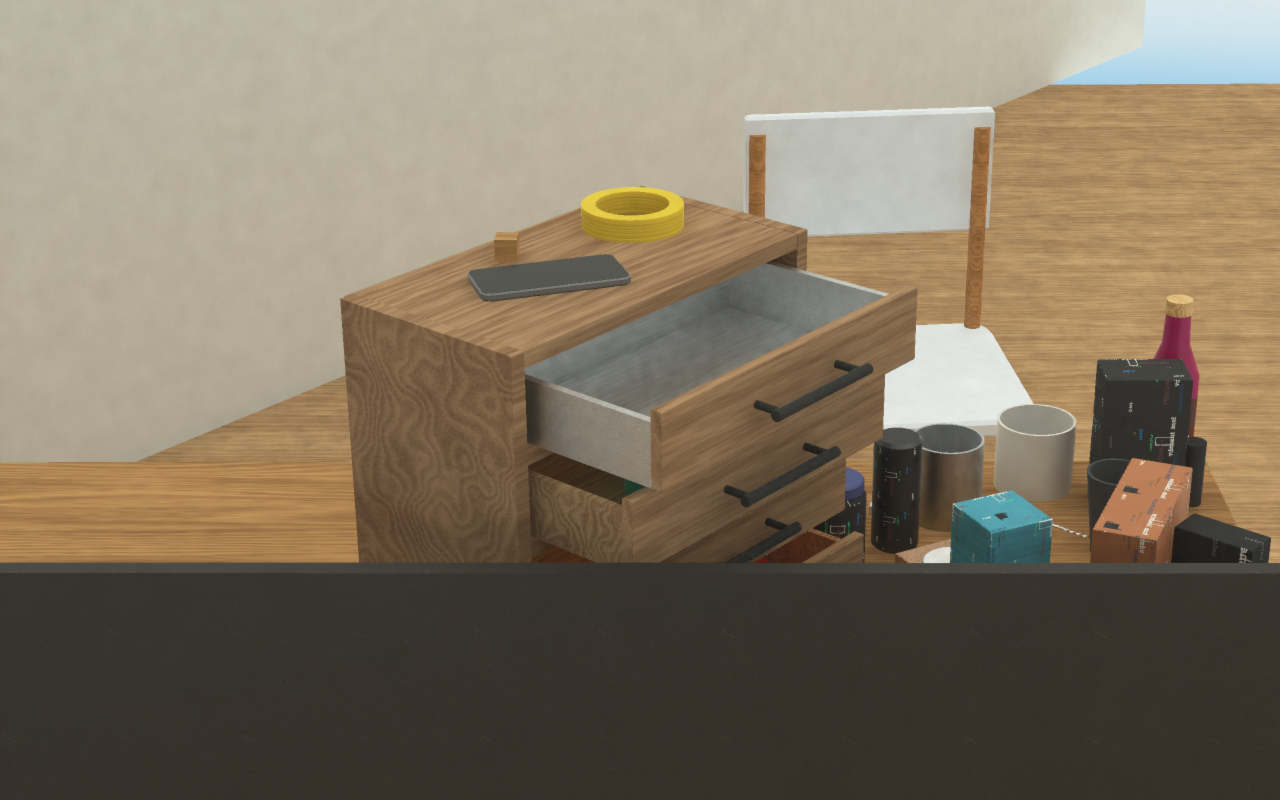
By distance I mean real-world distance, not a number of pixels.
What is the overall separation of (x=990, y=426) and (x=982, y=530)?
1.424m

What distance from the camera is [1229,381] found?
4773mm

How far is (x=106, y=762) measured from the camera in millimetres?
2042

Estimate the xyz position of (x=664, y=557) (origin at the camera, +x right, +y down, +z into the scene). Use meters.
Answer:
(0.022, 0.143, 2.007)

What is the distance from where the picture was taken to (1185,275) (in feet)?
17.600

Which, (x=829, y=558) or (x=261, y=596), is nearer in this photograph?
(x=261, y=596)

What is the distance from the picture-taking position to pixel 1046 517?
6.894ft

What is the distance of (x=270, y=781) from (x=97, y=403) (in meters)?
2.446

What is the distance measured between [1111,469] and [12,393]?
96.24 inches

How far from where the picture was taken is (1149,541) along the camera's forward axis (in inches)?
80.08

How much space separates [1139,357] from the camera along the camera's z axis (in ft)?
16.078

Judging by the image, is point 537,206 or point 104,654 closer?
point 104,654

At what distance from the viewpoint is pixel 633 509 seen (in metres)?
1.953

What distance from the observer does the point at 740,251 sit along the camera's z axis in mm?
2199

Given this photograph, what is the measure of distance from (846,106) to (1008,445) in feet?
11.898

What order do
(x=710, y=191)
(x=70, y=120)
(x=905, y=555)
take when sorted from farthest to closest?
(x=710, y=191) > (x=70, y=120) > (x=905, y=555)

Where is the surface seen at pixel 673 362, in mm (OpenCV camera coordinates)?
(33, -37, 2180)

